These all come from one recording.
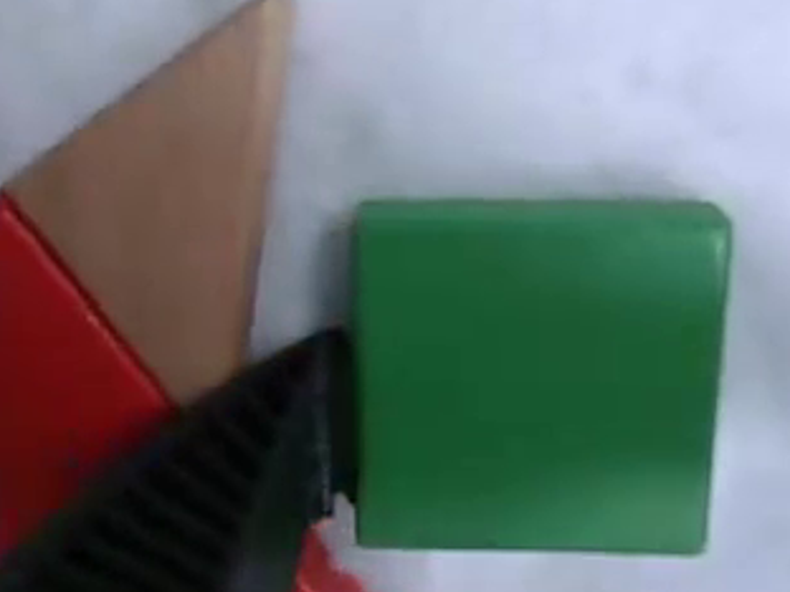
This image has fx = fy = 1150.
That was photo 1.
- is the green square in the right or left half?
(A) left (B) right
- (B) right
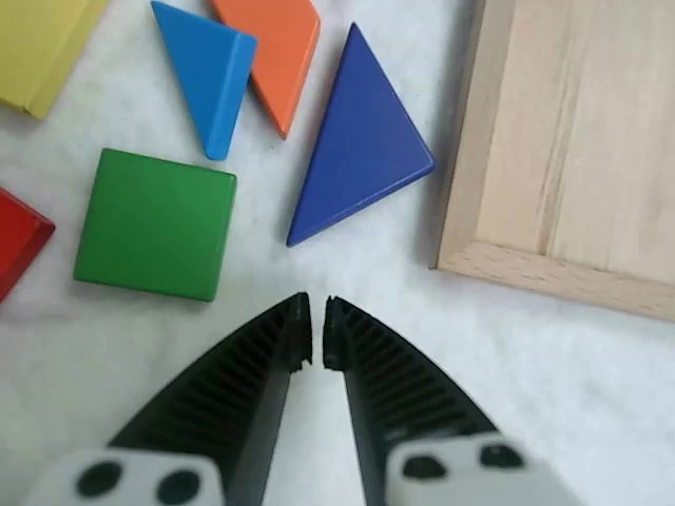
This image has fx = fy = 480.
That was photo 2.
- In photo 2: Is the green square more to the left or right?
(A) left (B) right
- (A) left
